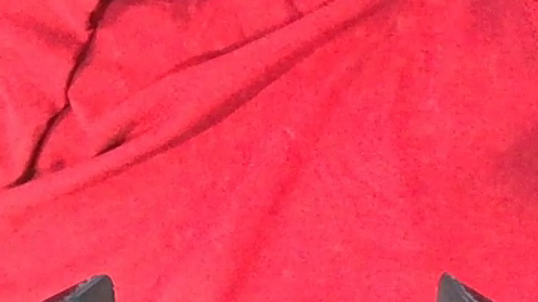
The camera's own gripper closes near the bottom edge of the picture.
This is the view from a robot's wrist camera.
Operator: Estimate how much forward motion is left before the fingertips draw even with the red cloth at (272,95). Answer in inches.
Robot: Estimated 4 in.
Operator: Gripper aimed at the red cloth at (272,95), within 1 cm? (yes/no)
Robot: no
